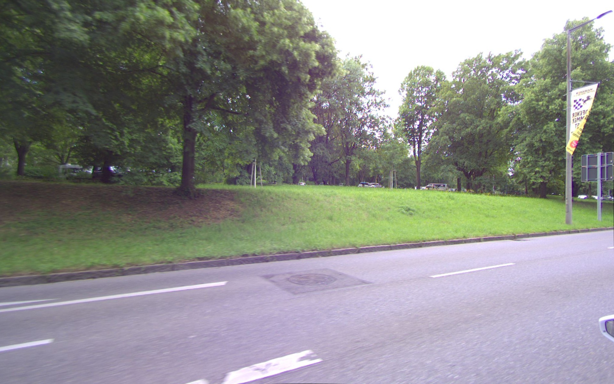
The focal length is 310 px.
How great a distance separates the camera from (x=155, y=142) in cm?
1053

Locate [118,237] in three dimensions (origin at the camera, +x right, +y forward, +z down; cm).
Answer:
(-530, 872, 116)

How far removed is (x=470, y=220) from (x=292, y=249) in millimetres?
10925

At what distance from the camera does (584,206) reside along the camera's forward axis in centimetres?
2671

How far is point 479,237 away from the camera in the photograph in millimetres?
12425

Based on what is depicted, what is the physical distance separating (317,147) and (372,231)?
29025 mm

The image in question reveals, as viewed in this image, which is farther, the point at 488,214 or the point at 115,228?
the point at 488,214

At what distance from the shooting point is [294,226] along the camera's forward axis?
36.7ft

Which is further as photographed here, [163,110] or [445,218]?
[445,218]

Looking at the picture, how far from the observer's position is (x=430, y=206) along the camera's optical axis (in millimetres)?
17644

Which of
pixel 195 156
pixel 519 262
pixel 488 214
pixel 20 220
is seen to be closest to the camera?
pixel 519 262

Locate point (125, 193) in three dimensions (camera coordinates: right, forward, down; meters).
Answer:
(-6.93, 11.89, -0.02)

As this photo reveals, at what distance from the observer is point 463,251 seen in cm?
907

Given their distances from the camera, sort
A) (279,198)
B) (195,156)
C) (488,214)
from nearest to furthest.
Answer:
(195,156) → (279,198) → (488,214)

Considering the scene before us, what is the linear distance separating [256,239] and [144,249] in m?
2.90

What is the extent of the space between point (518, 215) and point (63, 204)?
2234 cm

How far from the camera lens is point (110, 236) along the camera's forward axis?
8.82 meters

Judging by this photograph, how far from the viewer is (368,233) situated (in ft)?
34.8

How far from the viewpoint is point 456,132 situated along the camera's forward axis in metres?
39.1

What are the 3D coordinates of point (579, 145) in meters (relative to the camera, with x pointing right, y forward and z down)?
(23.57, 27.44, -4.08)

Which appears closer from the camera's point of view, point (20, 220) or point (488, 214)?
point (20, 220)

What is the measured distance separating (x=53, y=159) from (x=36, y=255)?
238 feet

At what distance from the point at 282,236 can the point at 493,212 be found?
1511 centimetres
